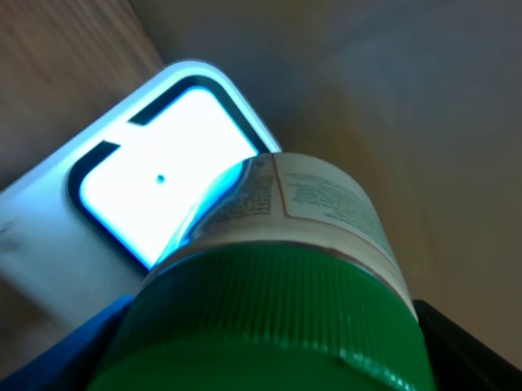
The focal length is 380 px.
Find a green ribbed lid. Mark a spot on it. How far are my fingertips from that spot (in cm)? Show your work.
Where the fingertips would meet: pixel (275, 318), depth ~ 9.5 cm
Green ribbed lid: pixel (265, 316), depth ~ 6.0 cm
Forward = object depth - fingertip depth = 6.0 - 9.5 = -3.5 cm
Right of the fingertips ~ -0.2 cm
Down from the fingertips ~ -1.3 cm
Distance = sqrt(forward**2 + right**2 + down**2) = sqrt((-3.5)**2 + (-0.2)**2 + (-1.3)**2) = 3.7 cm
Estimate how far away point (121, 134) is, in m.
0.155
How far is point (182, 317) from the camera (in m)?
0.063
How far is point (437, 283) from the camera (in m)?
0.234
